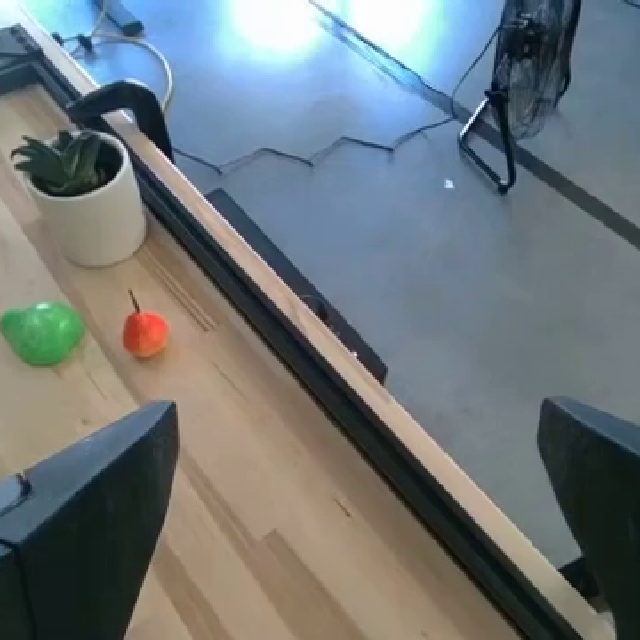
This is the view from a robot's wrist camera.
Operator: Going 600mm along the direction the fingers point: short of the green fruit still?
Robot: no
Operator: Going 200mm along the direction the fingers point: short of the small potted plant still?
Robot: yes
Operator: Going 650mm along the direction the fingers point: short of the small white plant pot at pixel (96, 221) still?
Robot: no
Operator: In the wrist view, how should the gripper be shifted to sit in line with the small potted plant?
Robot: left: 183mm, up: 13mm
Operator: Before grasping the small white plant pot, does the gripper need to go left?
Robot: yes
Operator: lateral delta fingertips to the green fruit
Robot: left: 202mm
